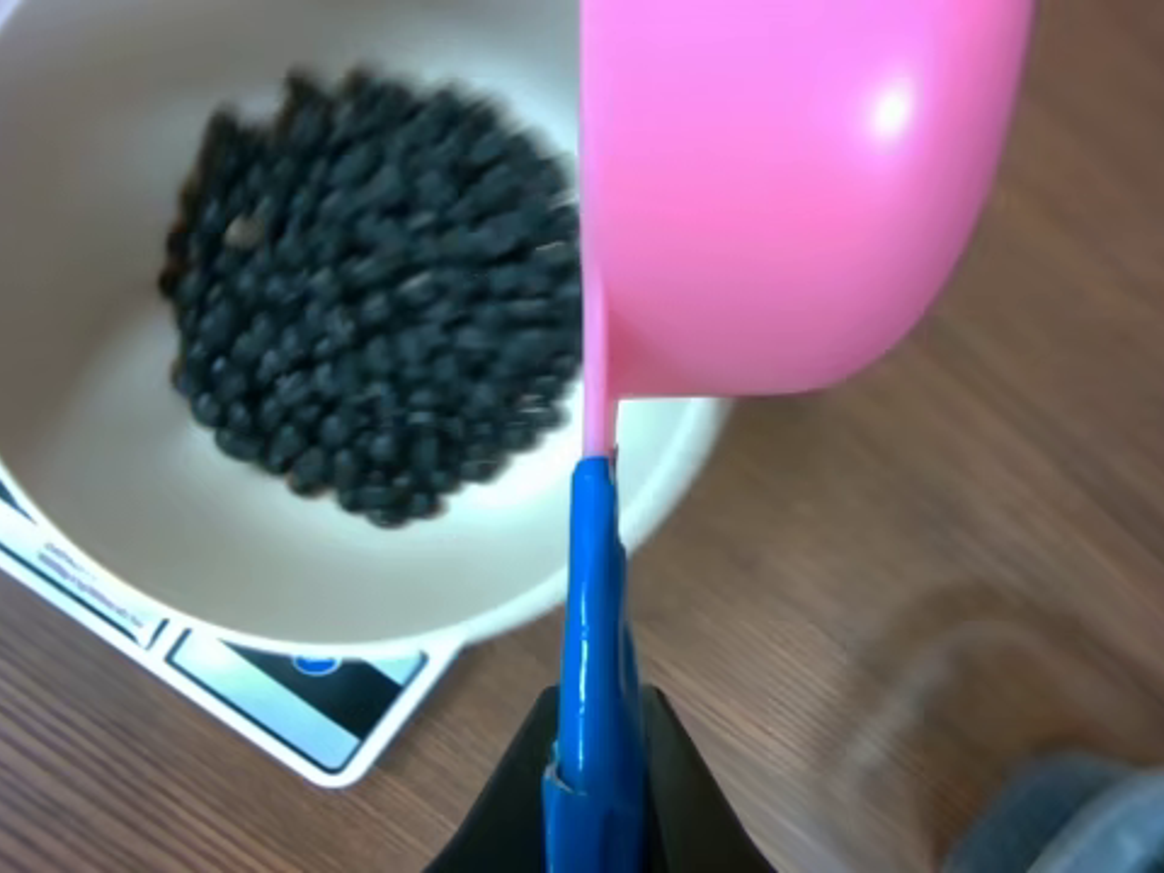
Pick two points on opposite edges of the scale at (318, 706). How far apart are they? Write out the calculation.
Actual size ~ 13.7 cm
Edge pixels: (1, 568), (405, 721)
Size in the image = sqrt((405 - 1)**2 + (721 - 568)**2) = 432 px
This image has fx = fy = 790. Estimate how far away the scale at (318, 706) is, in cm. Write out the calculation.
Depth = focal length * actual size / size in the image = 790 * 13.7 / 432 = 25.1 cm
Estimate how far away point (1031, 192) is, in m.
0.277
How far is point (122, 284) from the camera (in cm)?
20.3
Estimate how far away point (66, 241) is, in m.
0.187
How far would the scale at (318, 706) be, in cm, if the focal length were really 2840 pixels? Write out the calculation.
Depth = focal length * actual size / size in the image = 2840 * 13.7 / 432 = 90.1 cm
